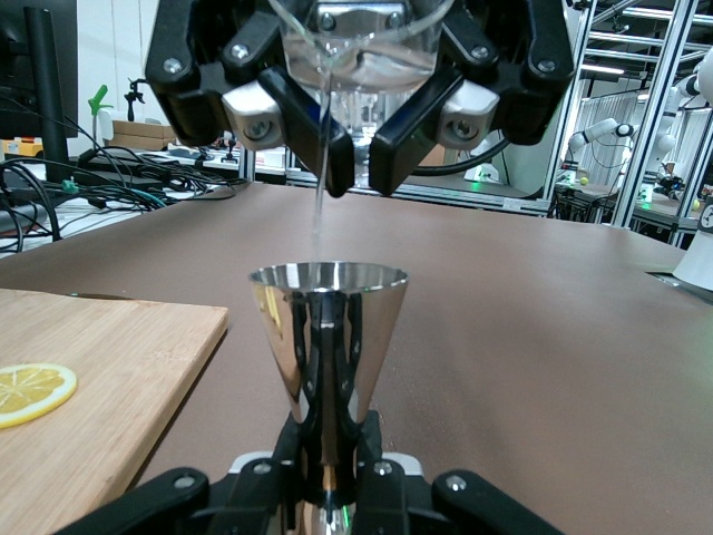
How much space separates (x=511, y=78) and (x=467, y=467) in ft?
0.68

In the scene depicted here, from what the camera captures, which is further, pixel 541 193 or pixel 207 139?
pixel 541 193

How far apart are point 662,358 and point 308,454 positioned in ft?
1.45

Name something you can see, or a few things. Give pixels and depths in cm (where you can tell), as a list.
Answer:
- beaker [362, 46]
- steel jigger [325, 336]: 10.8 cm

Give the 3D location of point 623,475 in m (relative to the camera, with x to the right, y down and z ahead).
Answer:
(0.159, 0.123, 0.259)

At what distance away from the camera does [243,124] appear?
0.16 metres

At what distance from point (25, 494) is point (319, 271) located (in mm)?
160

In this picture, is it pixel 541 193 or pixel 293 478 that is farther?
pixel 541 193

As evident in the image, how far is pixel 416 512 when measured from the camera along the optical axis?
107 millimetres

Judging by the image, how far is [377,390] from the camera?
0.32 m

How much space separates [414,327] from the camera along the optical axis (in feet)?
1.43

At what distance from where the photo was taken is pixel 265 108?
15.5cm

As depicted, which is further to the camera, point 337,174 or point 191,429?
point 191,429

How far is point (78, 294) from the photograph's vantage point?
394 millimetres

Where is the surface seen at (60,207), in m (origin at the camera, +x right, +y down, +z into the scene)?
(-0.536, -0.115, 0.766)

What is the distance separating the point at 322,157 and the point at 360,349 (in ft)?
0.25

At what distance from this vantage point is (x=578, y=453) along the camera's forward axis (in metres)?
0.28

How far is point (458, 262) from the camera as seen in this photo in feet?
2.31
